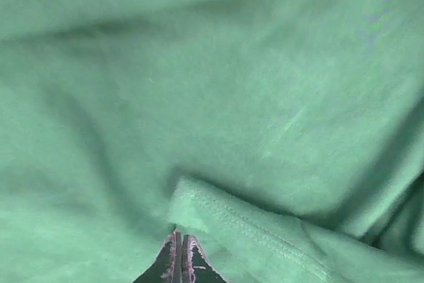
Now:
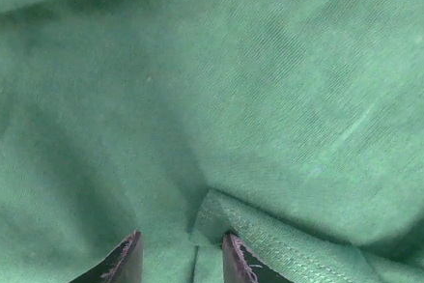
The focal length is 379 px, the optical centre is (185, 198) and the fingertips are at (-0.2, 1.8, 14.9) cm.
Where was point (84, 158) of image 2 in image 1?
[101, 135]
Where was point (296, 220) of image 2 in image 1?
[250, 191]
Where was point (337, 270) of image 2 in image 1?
[278, 234]
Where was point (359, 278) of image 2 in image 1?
[295, 240]
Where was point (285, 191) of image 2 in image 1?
[243, 167]
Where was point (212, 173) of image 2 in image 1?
[191, 150]
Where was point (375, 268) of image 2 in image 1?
[308, 233]
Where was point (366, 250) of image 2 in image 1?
[303, 219]
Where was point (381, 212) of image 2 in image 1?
[316, 189]
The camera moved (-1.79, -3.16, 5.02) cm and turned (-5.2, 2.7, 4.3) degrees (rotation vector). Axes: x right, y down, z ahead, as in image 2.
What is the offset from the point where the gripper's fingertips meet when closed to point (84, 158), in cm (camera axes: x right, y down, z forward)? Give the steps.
Match in image 1: (101, 135)
Lens distortion: small
Corrected for the turn = (101, 135) rotated by (5.2, -2.7, -4.3) degrees = (74, 105)
Shift in y = 105 − 158 = -53 px
Pixels from centre = 105 − 198 = -93 px
Depth = (focal length × move down − pixels from centre × move ahead) ÷ shift = (379 × (-3.16) − (-93) × 5.02) ÷ (-53) = (-1197.64 − (-466.86)) ÷ (-53) = -730.78 ÷ (-53) = 13.8 cm
Right of the camera = (x − centre x) × depth ÷ focal length = (84 − 185) × 13.8 ÷ 379 = -3.7 cm
Down from the camera = (y − centre y) × depth ÷ focal length = (158 − 198) × 13.8 ÷ 379 = -1.5 cm
From the fingertips = (right, down, depth) − fingertips = (-3.7, -1.5, 13.8) − (-0.2, 1.8, 14.9) = (-3.5, -3.3, -1.1) cm
Would the fingertips close on that exact spot? no
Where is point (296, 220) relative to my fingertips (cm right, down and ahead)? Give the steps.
Match in image 1: (250, 191)
Lens distortion: small
Corrected for the turn = (250, 191) rotated by (5.2, -2.7, -4.3) degrees = (230, 152)
Shift in y = 152 − 220 = -68 px
Pixels from centre = 152 − 198 = -46 px
Depth = (focal length × move down − pixels from centre × move ahead) ÷ shift = (379 × (-3.16) − (-46) × 5.02) ÷ (-68) = (-1197.64 − (-230.92)) ÷ (-68) = -966.72 ÷ (-68) = 14.2 cm
Right of the camera = (x − centre x) × depth ÷ focal length = (296 − 185) × 14.2 ÷ 379 = 4.2 cm
Down from the camera = (y − centre y) × depth ÷ focal length = (220 − 198) × 14.2 ÷ 379 = 0.8 cm
From the fingertips = (right, down, depth) − fingertips = (4.2, 0.8, 14.2) − (-0.2, 1.8, 14.9) = (4.4, -1.0, -0.7) cm
Would the fingertips close on that exact spot? maybe
